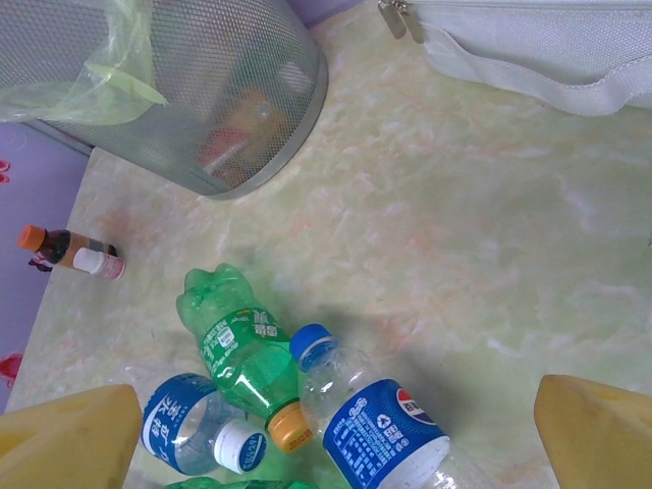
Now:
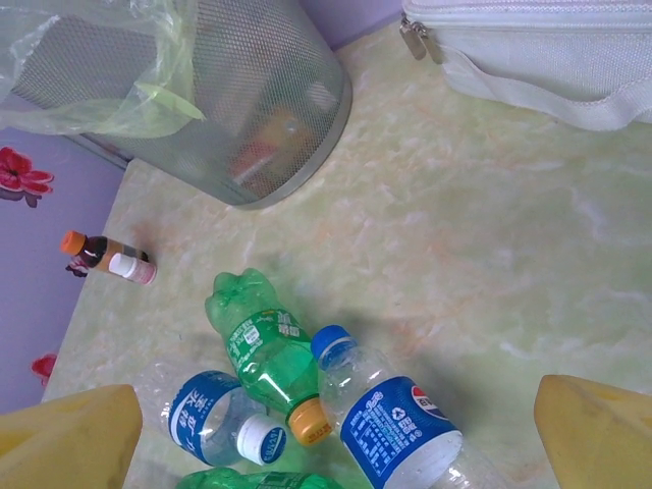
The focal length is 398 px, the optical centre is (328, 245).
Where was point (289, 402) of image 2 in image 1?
[268, 408]
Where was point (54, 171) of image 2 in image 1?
[10, 159]
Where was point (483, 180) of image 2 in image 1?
[467, 168]
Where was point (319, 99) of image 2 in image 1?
[293, 81]
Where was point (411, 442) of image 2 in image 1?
[397, 452]
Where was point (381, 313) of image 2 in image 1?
[363, 309]
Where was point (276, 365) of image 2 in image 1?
[253, 368]
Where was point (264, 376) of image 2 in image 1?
[241, 379]
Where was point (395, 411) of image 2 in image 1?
[380, 418]
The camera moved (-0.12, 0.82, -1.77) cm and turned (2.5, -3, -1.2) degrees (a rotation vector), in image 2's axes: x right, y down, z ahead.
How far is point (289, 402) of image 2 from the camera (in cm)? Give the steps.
Same point in image 1: (268, 408)
Lens distortion: small
With the camera's turn undone = (268, 408) rotated by (-2.5, 3, 1.2) degrees = (285, 426)
Parallax in y = 426 - 402 = 24 px
Pixels from centre = 426 - 245 = 181 px
Depth = (focal length * move down - pixels from centre * move ahead) / parallax = (398 * 0.82 - 181 * (-1.77)) / 24 = (326.36 - (-320.37)) / 24 = 646.73 / 24 = 26.9 cm
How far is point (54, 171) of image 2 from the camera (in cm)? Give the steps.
Same point in image 1: (10, 159)
Lens distortion: small
With the camera's turn undone = (10, 159) rotated by (-2.5, 3, 1.2) degrees = (47, 174)
Parallax in x = 47 - 54 = -7 px, too small to triangulate
Depth by eye ~ 70.8 cm
